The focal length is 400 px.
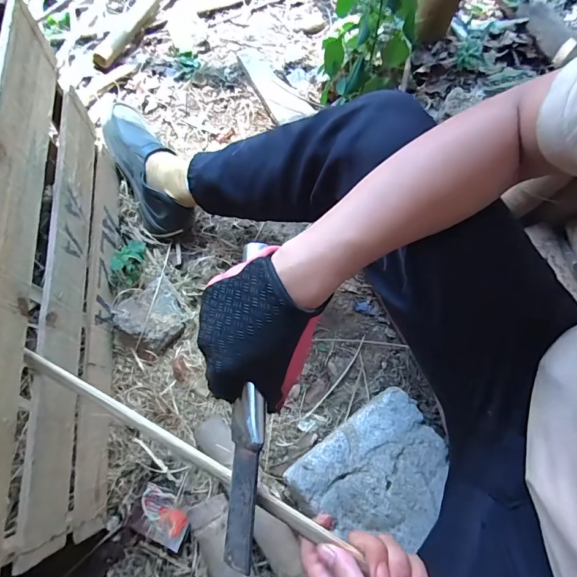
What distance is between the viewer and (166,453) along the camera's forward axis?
585 millimetres

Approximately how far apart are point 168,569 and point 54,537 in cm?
20.5

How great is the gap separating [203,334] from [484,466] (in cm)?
30.3

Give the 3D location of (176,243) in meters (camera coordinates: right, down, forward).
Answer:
(-0.203, -0.082, 0.719)

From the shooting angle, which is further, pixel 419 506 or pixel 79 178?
pixel 79 178

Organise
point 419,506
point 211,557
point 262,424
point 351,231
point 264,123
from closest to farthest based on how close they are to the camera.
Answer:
point 351,231 → point 262,424 → point 419,506 → point 211,557 → point 264,123

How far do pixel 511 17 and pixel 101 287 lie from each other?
1038mm

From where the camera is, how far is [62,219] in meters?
0.50

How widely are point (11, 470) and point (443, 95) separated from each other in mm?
950

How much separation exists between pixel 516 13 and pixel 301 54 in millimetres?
495

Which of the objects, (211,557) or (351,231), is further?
(211,557)

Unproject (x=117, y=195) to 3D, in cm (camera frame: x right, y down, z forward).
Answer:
(-30.6, -16.7, 71.1)

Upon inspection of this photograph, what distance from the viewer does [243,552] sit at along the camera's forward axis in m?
0.31

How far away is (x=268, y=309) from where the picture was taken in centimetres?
30.0

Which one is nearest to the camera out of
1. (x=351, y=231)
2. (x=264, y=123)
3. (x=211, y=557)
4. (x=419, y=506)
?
(x=351, y=231)

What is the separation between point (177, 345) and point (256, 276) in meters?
0.38

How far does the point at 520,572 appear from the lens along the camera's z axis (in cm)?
33.8

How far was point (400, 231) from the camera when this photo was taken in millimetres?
310

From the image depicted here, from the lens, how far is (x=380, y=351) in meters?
0.66

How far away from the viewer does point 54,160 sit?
49.1 centimetres

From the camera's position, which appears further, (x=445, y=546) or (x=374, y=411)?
(x=374, y=411)

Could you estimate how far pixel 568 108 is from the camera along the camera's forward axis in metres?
0.26

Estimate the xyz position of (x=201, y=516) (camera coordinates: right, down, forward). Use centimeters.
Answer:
(-11.9, 31.0, 53.9)
